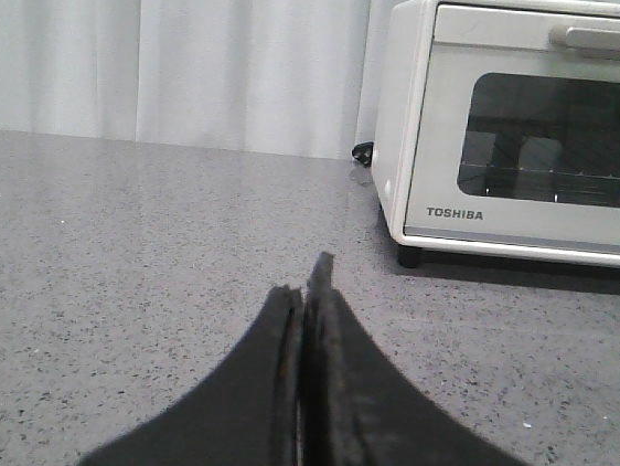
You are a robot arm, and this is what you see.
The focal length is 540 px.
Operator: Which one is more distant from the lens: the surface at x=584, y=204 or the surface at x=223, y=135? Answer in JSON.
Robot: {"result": "surface at x=223, y=135"}
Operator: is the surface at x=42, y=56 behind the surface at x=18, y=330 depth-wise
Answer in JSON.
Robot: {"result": true}
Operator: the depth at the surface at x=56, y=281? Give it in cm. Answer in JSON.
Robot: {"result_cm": 37.1}
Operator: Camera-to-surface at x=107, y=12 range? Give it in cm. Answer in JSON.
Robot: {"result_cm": 71.1}
